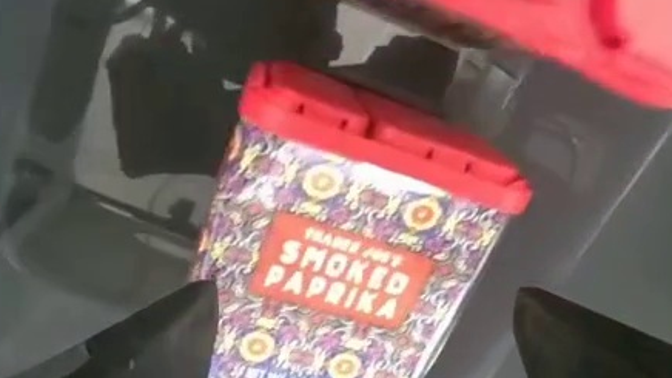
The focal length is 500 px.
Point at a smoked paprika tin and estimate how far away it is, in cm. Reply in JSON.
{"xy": [369, 199], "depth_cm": 10.0}
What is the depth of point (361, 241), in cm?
10.4
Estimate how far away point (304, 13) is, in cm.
13.6
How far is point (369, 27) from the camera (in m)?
0.140
